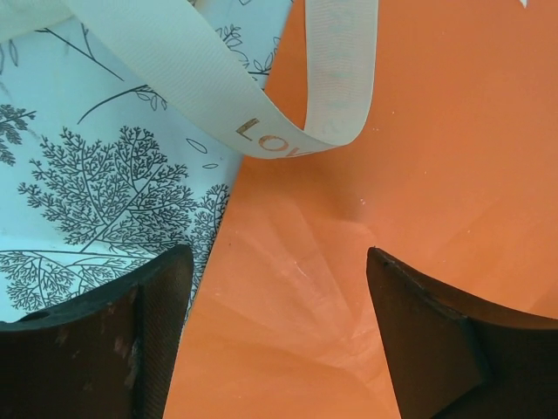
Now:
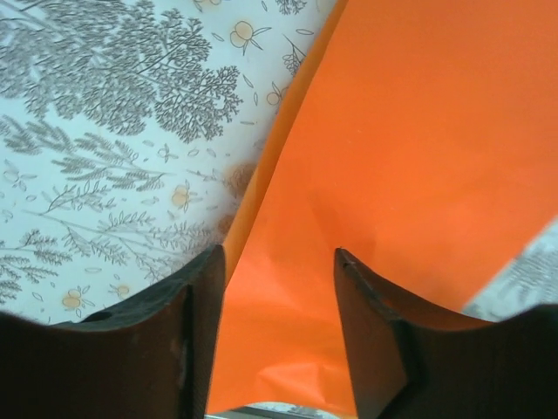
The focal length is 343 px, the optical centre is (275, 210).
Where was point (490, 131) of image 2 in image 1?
out of view
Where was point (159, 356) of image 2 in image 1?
on the gripper
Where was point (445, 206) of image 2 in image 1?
out of view
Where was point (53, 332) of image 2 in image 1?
on the gripper
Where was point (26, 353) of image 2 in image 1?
on the gripper
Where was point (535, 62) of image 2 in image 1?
out of view
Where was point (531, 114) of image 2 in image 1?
out of view
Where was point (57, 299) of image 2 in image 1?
out of view
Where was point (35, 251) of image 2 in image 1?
out of view
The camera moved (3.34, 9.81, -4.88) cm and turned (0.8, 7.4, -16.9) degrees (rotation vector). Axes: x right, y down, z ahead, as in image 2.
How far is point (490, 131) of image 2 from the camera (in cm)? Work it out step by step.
Same point in image 1: out of view, so can't triangulate
Depth by eye: about 25.6 cm
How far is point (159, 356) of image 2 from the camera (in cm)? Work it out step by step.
Same point in image 1: it moves with the camera, so can't triangulate
Depth by eye: about 7.2 cm
